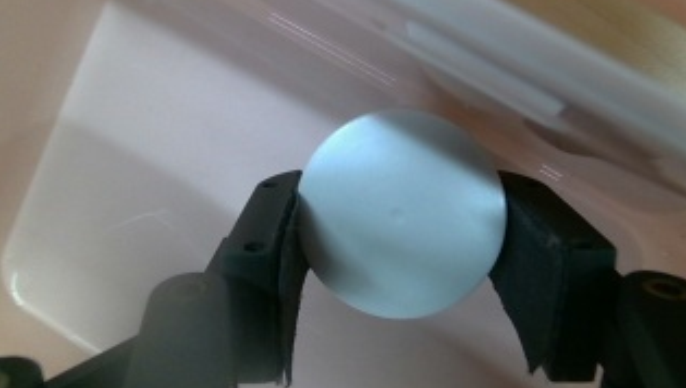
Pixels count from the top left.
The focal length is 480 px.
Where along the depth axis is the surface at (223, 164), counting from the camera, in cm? 16.7
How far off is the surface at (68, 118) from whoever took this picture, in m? 0.174
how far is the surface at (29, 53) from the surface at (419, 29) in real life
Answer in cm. 12.6
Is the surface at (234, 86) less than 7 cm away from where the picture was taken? no
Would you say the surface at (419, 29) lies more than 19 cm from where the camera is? no
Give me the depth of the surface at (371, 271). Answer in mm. 90
